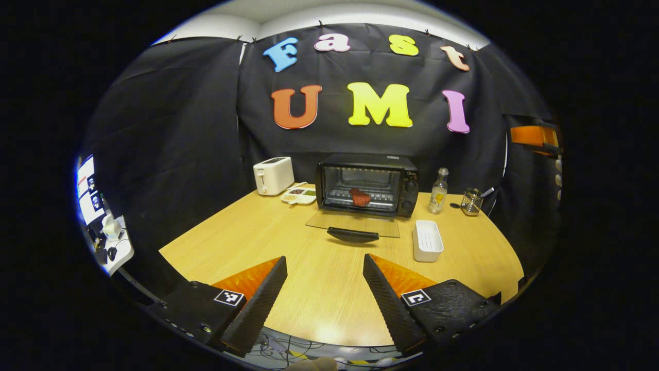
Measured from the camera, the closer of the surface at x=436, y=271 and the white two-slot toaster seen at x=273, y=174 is the surface at x=436, y=271.
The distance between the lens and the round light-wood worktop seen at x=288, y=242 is 0.436 metres.
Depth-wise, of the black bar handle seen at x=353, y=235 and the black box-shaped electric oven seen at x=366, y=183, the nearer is the black bar handle.
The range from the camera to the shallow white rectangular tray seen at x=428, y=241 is 0.376 metres.
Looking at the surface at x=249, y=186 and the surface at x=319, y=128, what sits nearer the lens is the surface at x=319, y=128.
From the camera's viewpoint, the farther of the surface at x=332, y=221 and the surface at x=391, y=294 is the surface at x=332, y=221.
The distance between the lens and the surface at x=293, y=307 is 0.238 metres.
